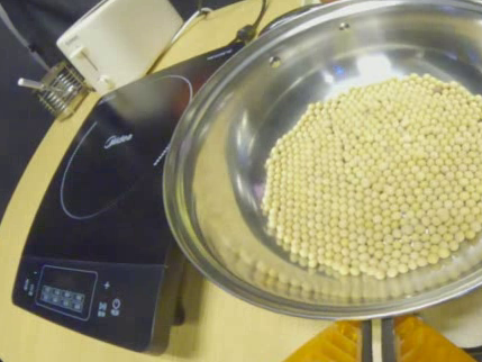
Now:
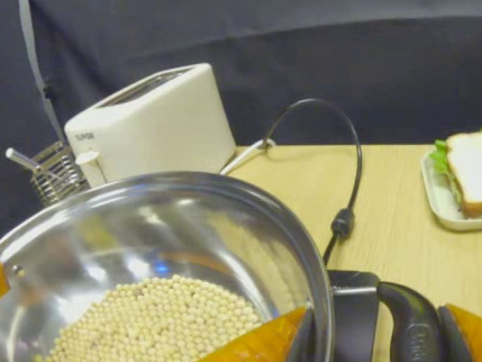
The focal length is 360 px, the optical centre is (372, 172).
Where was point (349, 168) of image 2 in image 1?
[258, 5]
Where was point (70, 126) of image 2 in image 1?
[59, 41]
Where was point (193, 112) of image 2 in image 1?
[145, 5]
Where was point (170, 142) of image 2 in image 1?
[134, 30]
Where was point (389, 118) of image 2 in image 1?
out of view
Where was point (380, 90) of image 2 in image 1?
out of view
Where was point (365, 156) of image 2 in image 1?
out of view
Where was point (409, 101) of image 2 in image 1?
out of view
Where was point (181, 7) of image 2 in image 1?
out of view
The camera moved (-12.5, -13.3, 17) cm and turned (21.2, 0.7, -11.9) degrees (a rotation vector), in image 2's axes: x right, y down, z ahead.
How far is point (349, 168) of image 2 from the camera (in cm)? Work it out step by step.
In image 1: (258, 5)
Lens distortion: too large to triangulate
Depth by eye ≈ 46.3 cm
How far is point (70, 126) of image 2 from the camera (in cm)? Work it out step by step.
In image 1: (59, 41)
Lens distortion: too large to triangulate
Depth by eye ≈ 27.7 cm
